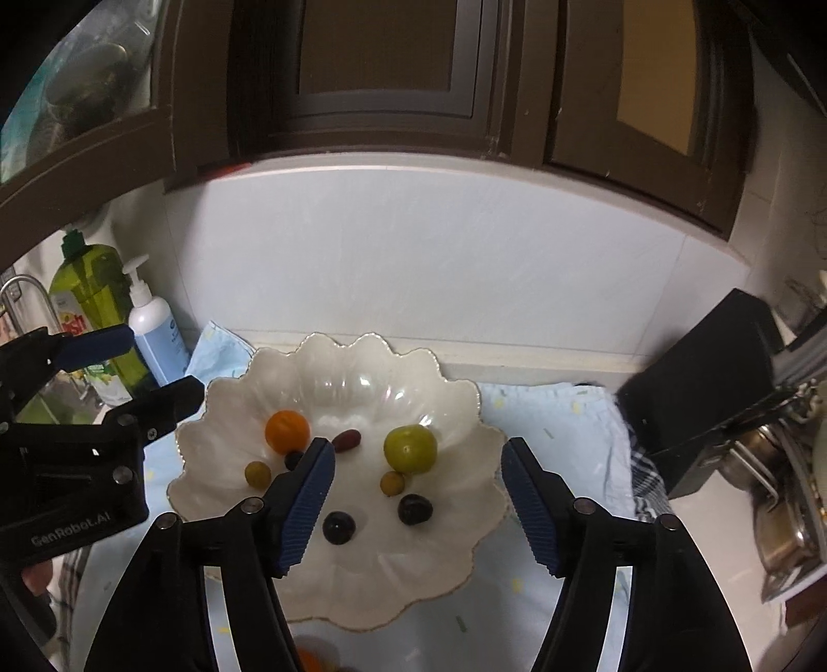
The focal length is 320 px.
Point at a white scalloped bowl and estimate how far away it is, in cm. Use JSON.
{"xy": [360, 584], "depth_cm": 18.7}
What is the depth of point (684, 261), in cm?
27.2
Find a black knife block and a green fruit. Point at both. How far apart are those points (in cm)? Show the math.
Black knife block: pixel (678, 407), depth ≈ 25.4 cm
Green fruit: pixel (412, 444), depth ≈ 26.3 cm
Difference in the image plane ≈ 28.5 cm
Depth difference = 26.3 - 25.4 = 0.9 cm
Distance = sqrt(difference in the image plane^2 + depth difference^2) = sqrt(28.5^2 + 0.9^2) = 28.5 cm
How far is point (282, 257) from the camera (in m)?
0.292
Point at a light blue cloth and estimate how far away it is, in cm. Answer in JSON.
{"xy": [492, 624], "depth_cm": 18.1}
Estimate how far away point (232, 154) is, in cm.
23.5
